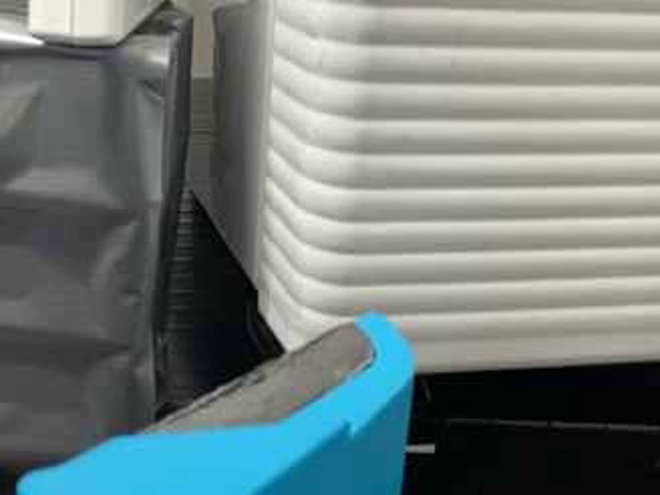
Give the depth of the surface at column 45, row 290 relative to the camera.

That's 21.0 cm.

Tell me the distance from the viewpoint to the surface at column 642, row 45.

Depth: 18.7 cm.

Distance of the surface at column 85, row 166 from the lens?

It's 19.8 cm away.

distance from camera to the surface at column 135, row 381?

22.2 cm.

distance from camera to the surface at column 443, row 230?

The depth is 19.3 cm.

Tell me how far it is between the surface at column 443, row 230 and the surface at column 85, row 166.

Straight line: 8.2 cm.

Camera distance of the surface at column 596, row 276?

Estimated at 20.4 cm.

